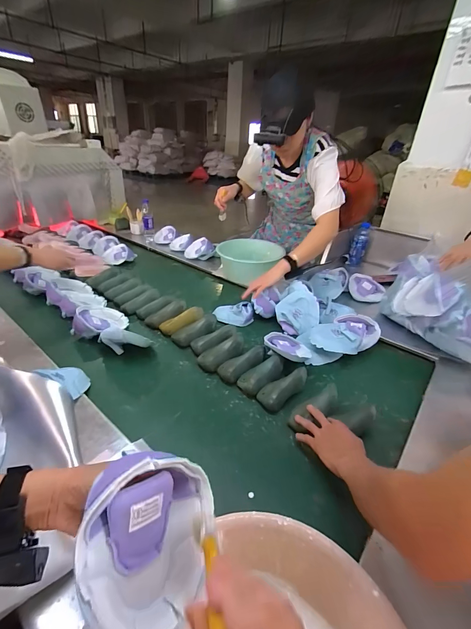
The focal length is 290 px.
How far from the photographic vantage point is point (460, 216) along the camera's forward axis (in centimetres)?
142.2

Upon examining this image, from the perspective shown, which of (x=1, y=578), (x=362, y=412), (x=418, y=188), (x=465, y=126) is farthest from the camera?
(x=418, y=188)

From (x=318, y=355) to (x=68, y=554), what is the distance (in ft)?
2.414

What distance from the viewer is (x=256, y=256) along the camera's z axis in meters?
1.511

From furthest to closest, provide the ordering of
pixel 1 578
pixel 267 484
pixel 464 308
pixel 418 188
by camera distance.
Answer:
1. pixel 418 188
2. pixel 464 308
3. pixel 267 484
4. pixel 1 578

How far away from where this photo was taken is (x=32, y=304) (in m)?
1.158

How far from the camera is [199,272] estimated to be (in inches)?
58.74

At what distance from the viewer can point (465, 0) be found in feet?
3.840

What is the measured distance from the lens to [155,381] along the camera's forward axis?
0.794 m

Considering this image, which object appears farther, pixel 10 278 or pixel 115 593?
pixel 10 278

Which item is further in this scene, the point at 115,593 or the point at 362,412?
the point at 362,412

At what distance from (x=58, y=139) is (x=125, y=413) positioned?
74.33 inches

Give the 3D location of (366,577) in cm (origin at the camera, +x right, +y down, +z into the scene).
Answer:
(15.0, 30.1, 33.8)

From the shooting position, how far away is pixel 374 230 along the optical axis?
1.573 m

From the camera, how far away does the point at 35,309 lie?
44.88 inches

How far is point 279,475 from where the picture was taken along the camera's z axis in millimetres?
592

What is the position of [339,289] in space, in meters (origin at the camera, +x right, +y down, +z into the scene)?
(0.420, -0.103, 1.190)

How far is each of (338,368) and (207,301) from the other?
688mm

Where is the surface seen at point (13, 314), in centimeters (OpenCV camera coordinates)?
(-83.4, 0.1, 110.9)

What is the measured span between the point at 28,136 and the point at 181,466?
218.6 centimetres

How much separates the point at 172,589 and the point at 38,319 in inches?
42.31

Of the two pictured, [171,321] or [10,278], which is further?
[10,278]

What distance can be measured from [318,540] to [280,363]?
0.512 m
